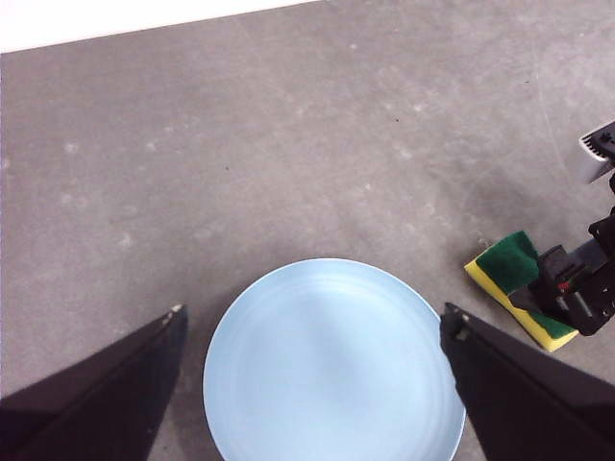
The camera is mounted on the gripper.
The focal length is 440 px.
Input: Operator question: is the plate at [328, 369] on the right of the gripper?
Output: yep
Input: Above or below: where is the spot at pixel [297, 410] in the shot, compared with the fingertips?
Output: The spot at pixel [297, 410] appears below the fingertips in the shot.
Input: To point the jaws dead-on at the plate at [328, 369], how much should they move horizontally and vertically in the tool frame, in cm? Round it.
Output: Move 1 cm right and 16 cm down.
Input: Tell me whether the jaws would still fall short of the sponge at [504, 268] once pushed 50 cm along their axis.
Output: nope
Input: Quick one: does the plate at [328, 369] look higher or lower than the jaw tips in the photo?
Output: In the photo, the plate at [328, 369] appears lower than the jaw tips.
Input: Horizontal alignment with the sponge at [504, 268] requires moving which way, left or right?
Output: That's right.
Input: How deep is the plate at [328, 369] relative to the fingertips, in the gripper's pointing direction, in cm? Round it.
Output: Something like 18 cm.
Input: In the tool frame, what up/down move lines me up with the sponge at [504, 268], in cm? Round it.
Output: Shift 10 cm down.
